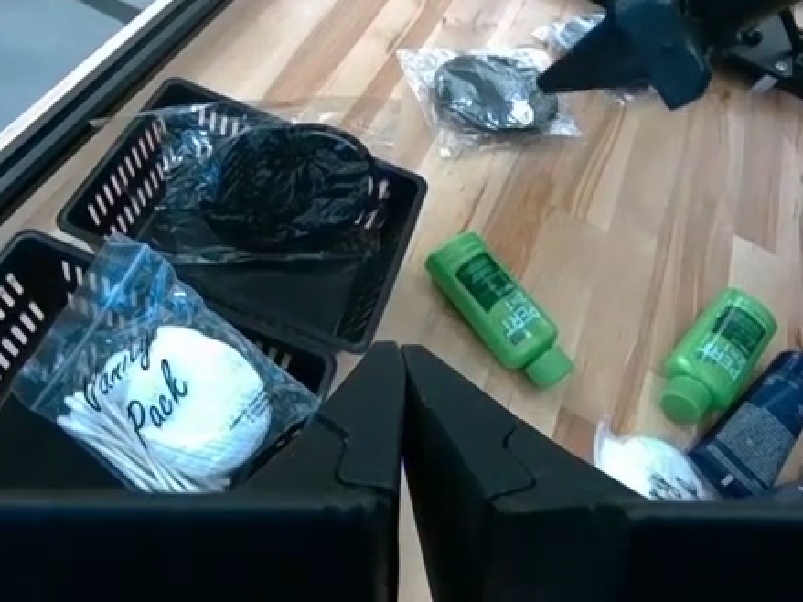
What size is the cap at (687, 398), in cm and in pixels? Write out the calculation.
Real size ≈ 2.6 cm
Opposite edges: (678, 421), (695, 379)
Size in pixels = √((695 - 678)² + (421 - 379)²) = 45 px
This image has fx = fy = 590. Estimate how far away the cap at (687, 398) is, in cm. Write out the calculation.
Distance from the camera = focal length · real size / size in pixels = 590 · 2.6 / 45 = 34.1 cm
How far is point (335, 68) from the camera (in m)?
0.435
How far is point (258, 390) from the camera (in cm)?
24.7
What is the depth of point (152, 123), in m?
0.312
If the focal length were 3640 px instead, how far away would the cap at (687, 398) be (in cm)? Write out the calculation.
Distance from the camera = focal length · real size / size in pixels = 3640 · 2.6 / 45 = 210.3 cm
